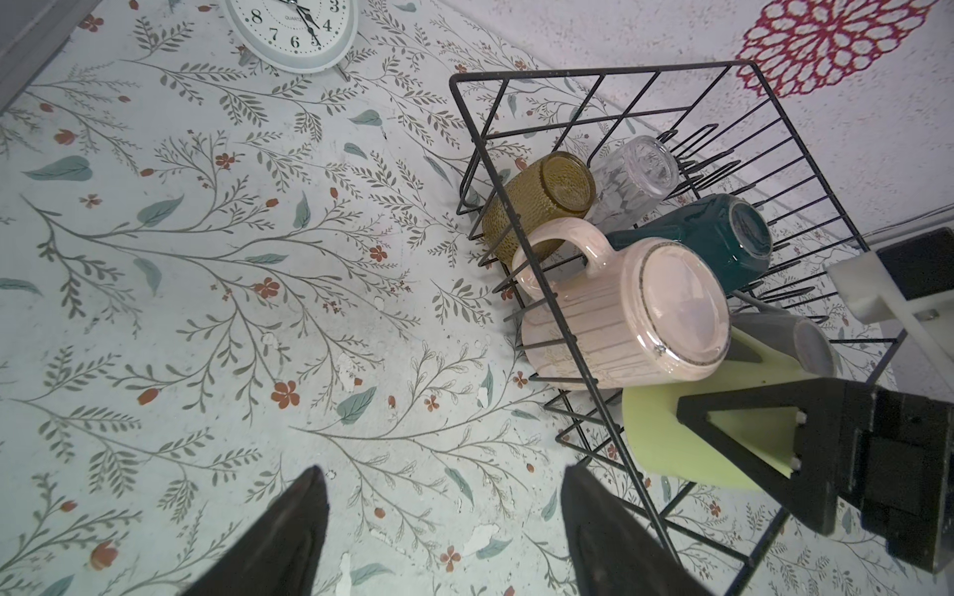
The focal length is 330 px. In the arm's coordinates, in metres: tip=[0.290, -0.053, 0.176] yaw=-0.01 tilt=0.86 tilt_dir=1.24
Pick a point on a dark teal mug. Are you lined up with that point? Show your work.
Dark teal mug: pixel (724, 242)
Going straight down, the gripper lands at: (376, 444)
Offset right in the image ≈ 0.220 m
Offset up in the image ≈ 0.126 m
Image right, in the arm's axes = (cos(yaw), sin(yaw)) = (cos(-0.01), sin(-0.01)) = (1.000, -0.010)
Image up, in the arm's axes = (-sin(yaw), cos(yaw)) = (0.010, 1.000)
Move = offset right * image right + offset up * image up = 0.220 * (1.000, -0.010) + 0.126 * (0.010, 1.000) = (0.221, 0.124) m
New position = tip + move = (0.290, -0.053) + (0.221, 0.124) = (0.511, 0.071) m
Distance to move = sqrt(0.221^2 + 0.124^2) = 0.253 m
Lined up (within 0.02 m)? 0.253 >= 0.02, so no
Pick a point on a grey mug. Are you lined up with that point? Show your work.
Grey mug: pixel (806, 341)
Going straight down, the gripper lands at: (376, 444)
Offset right in the image ≈ 0.292 m
Offset up in the image ≈ 0.064 m
Image right, in the arm's axes = (cos(yaw), sin(yaw)) = (cos(-0.01), sin(-0.01)) = (1.000, -0.010)
Image up, in the arm's axes = (-sin(yaw), cos(yaw)) = (0.010, 1.000)
Move = offset right * image right + offset up * image up = 0.292 * (1.000, -0.010) + 0.064 * (0.010, 1.000) = (0.293, 0.061) m
New position = tip + move = (0.290, -0.053) + (0.293, 0.061) = (0.583, 0.008) m
Distance to move = sqrt(0.293^2 + 0.061^2) = 0.299 m
Lined up (within 0.02 m)? 0.299 >= 0.02, so no
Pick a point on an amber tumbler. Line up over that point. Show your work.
Amber tumbler: pixel (541, 205)
Going straight down, the gripper lands at: (376, 444)
Offset right in the image ≈ 0.092 m
Offset up in the image ≈ 0.149 m
Image right, in the arm's axes = (cos(yaw), sin(yaw)) = (cos(-0.01), sin(-0.01)) = (1.000, -0.010)
Image up, in the arm's axes = (-sin(yaw), cos(yaw)) = (0.010, 1.000)
Move = offset right * image right + offset up * image up = 0.092 * (1.000, -0.010) + 0.149 * (0.010, 1.000) = (0.093, 0.148) m
New position = tip + move = (0.290, -0.053) + (0.093, 0.148) = (0.383, 0.095) m
Distance to move = sqrt(0.093^2 + 0.148^2) = 0.175 m
Lined up before the move (within 0.02 m)? 0.175 >= 0.02, so no
